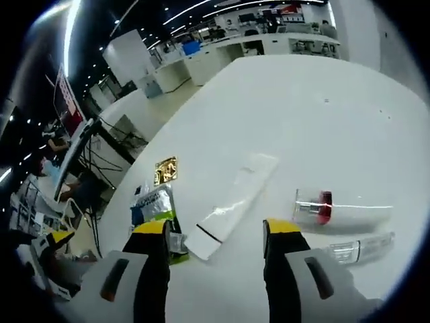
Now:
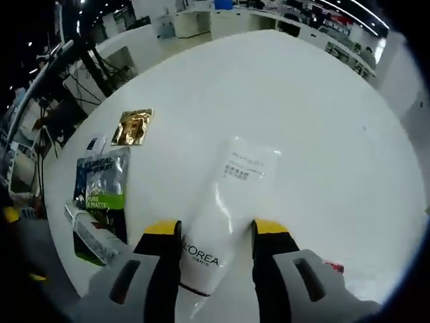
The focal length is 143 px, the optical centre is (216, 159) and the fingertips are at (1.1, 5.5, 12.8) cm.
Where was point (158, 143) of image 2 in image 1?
[189, 177]
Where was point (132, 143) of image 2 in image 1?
[170, 179]
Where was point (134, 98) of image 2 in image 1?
[158, 153]
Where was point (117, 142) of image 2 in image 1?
[159, 182]
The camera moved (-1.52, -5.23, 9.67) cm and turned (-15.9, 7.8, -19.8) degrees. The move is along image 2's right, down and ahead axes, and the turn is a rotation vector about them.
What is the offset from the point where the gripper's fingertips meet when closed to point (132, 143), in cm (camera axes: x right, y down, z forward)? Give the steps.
Match in image 1: (170, 179)
Lens distortion: too large to triangulate
Depth ≈ 16.6 cm
Right of the camera ≈ -11.1 cm
Down from the camera ≈ -2.1 cm
Offset = (right, down, depth) - fingertips = (-11.1, -2.1, 16.6) - (1.1, 5.5, 12.8) = (-12.2, -7.6, 3.8) cm
Would closing now pinch that exact spot? no
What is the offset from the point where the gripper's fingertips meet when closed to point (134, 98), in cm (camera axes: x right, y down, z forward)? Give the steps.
Match in image 1: (158, 153)
Lens distortion: too large to triangulate
Depth ≈ 21.2 cm
Right of the camera ≈ -14.8 cm
Down from the camera ≈ -11.0 cm
Offset = (right, down, depth) - fingertips = (-14.8, -11.0, 21.2) - (1.1, 5.5, 12.8) = (-15.9, -16.5, 8.4) cm
Would closing now pinch that exact spot? no
